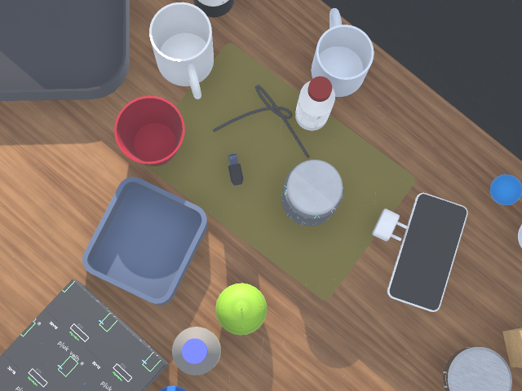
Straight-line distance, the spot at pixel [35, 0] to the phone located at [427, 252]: 0.659 m.
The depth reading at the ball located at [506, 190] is 1.144 m.
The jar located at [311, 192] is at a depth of 1.081 m.
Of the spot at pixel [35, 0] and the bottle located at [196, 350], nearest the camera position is the bottle located at [196, 350].
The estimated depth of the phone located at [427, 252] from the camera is 1.160 m.
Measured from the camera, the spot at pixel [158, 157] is 1.176 m away.
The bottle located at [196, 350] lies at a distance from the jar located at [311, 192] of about 0.247 m.
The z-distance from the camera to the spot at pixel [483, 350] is 1.112 m.
